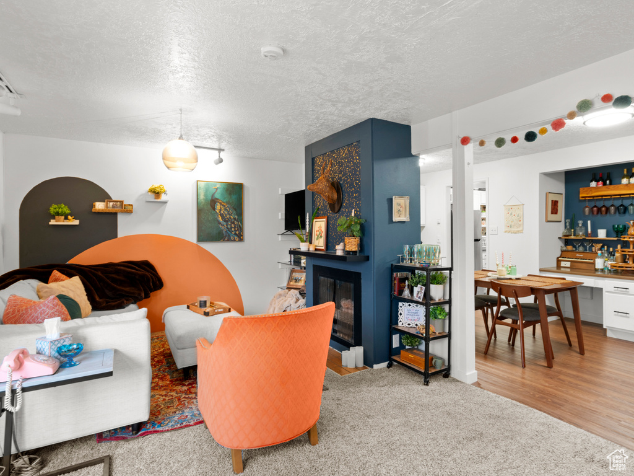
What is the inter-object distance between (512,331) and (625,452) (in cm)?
216

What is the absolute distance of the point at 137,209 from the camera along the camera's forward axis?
485cm

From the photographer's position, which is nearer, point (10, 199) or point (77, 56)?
point (77, 56)

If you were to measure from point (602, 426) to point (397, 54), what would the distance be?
285 centimetres

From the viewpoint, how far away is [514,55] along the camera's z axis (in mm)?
2307

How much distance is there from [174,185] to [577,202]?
5.99m

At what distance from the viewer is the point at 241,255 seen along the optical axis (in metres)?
5.59

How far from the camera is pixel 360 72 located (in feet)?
8.49

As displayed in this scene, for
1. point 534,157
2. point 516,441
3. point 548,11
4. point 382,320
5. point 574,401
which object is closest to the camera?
point 548,11

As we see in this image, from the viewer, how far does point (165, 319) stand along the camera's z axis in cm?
376

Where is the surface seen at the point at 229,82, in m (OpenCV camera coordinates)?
(-0.67, -1.20, 2.76)

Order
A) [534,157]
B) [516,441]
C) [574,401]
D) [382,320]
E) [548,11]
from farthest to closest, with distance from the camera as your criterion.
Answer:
[534,157] → [382,320] → [574,401] → [516,441] → [548,11]

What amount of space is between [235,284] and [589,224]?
533cm

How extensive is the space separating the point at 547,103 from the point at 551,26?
32.1 inches

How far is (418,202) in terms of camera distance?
389 cm

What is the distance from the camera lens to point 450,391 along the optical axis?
9.89 feet

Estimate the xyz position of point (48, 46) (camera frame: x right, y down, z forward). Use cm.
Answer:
(-165, -118, 221)

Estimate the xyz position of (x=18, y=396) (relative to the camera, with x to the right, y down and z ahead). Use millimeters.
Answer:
(-1394, 738, 1675)

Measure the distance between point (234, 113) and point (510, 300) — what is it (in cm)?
504

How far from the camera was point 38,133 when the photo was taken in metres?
4.18

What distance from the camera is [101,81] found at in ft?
9.02

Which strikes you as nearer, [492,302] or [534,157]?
[492,302]
